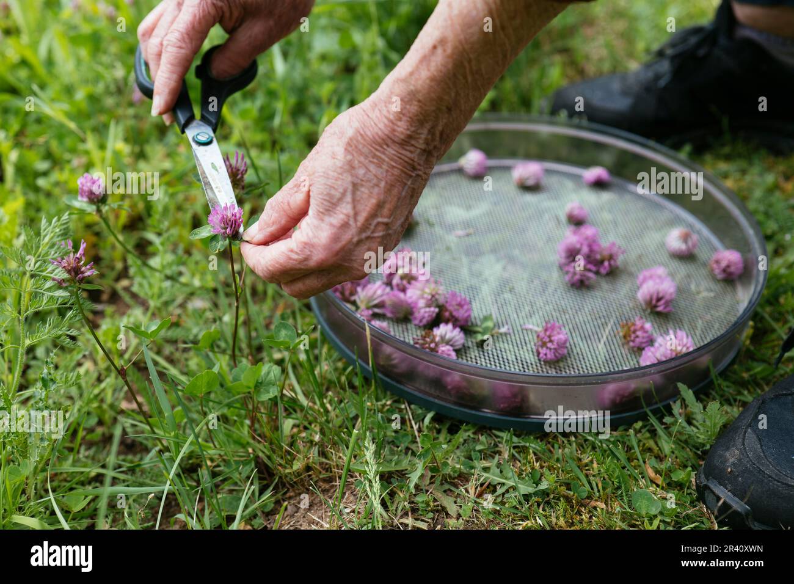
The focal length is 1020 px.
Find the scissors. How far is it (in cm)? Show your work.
Pixel: (205, 124)
Edges: (140, 46), (241, 230)
Span in pixels = sqrt((241 - 140)^2 + (230 - 46)^2) = 210 px
True span: about 13.4 cm
Distance = focal length * true span / span in pixels = 1020 * 13.4 / 210 = 65.1 cm
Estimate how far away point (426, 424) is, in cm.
66.3
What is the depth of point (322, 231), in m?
0.565
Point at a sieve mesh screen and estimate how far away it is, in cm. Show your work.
Pixel: (537, 280)
Edges: (407, 234), (745, 303)
Span in pixels = sqrt((745 - 407)^2 + (303 - 234)^2) = 345 px
True span: about 26.1 cm
Distance = focal length * true span / span in pixels = 1020 * 26.1 / 345 = 77.2 cm
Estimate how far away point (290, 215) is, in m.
0.581
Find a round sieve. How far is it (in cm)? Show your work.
Pixel: (534, 287)
Edges: (331, 341), (757, 226)
Span in pixels = sqrt((757 - 331)^2 + (341 - 226)^2) = 441 px
True span: about 32.6 cm
Distance = focal length * true span / span in pixels = 1020 * 32.6 / 441 = 75.4 cm
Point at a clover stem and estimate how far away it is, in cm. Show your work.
Pixel: (110, 358)
Edges: (72, 288), (155, 435)
Span in pixels = sqrt((155 - 72)^2 + (435 - 288)^2) = 169 px
True span: about 10.2 cm
Distance = focal length * true span / span in pixels = 1020 * 10.2 / 169 = 61.6 cm
